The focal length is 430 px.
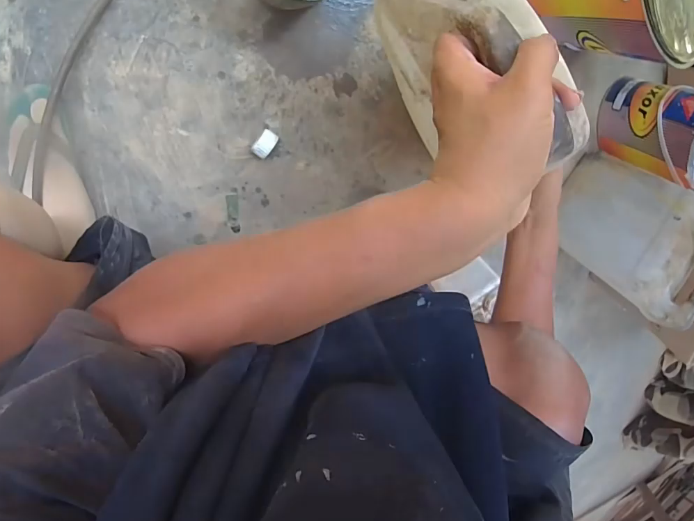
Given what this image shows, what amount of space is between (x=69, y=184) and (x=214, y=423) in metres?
0.401

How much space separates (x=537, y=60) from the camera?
178 mm

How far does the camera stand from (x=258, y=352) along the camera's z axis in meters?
0.231

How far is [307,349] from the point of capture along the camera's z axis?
0.779ft

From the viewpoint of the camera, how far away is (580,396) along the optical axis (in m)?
0.250

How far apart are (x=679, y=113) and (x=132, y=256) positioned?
73.0 centimetres

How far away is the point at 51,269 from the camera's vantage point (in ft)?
0.687

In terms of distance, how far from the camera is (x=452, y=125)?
20.0cm

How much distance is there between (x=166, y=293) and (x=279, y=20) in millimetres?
391

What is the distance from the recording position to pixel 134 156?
489mm

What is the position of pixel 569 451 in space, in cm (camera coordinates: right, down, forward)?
(14.6, 12.3, 22.9)

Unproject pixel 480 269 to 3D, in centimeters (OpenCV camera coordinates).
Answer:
(20.3, 1.6, 63.0)

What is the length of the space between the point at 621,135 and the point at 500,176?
23.40 inches

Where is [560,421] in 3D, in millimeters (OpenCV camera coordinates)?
(136, 101, 232)

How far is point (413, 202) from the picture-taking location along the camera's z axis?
19.6cm

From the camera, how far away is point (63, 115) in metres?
0.431

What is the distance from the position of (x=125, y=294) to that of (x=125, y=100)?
1.133 ft
